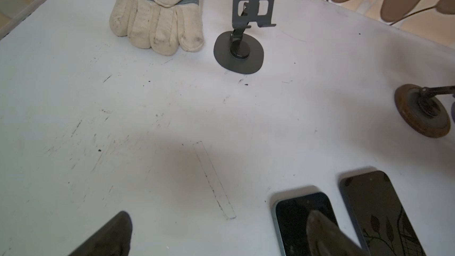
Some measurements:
Q1. what sideways move puts the gripper in line with the work glove? Report lengths in cm.
A1. 9.6 left

Q2. Suppose you drive the end effector forward by 59 cm. Would you still come up short of the black stand seen at [237, 49]?
A2. no

Q3. How far is it, along the gripper's heading, from the fingertips to the dark stand seen at [421, 110]? Report lengths in cm.
A3. 20.3

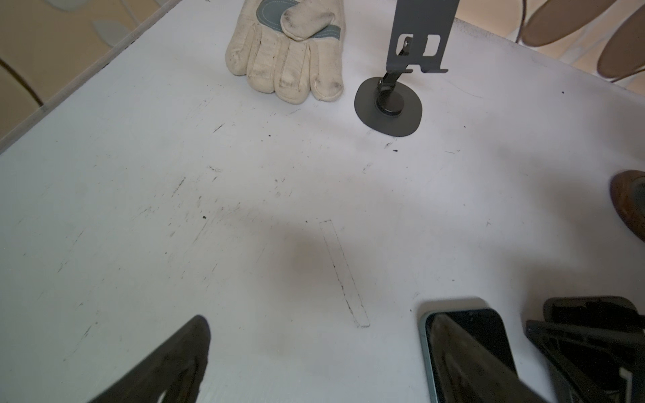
Q4. what sideways move puts the gripper in line with the black stand seen at [388, 108]? Report lengths in cm.
A4. 7.8 right

Q5. Suppose you drive the end effector forward by 10 cm. Would you still come up short of the work glove?
A5. yes

Q6. How far is it, along the gripper's heading, from the fingertips to the black stand seen at [388, 108]? Report lengths in cm.
A6. 21.6

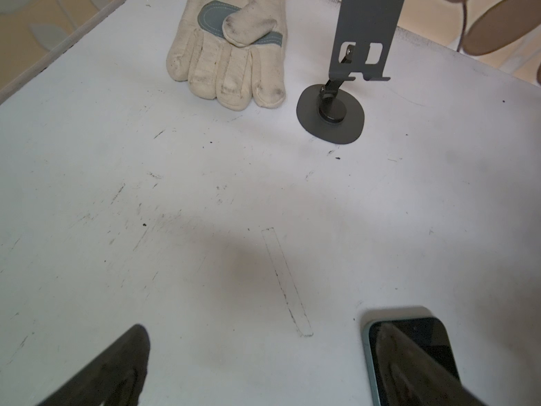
Q7. what sideways move puts the gripper in line with the cream work glove? Report lengths in cm.
A7. 4.1 left

Q8. Suppose you drive the end effector forward by 9 cm. Would you still come up short of the black stand seen at [330, 113]?
A8. yes

Q9. How far is it, along the gripper's heading, from the fingertips to the cream work glove? Report lengths in cm.
A9. 26.5

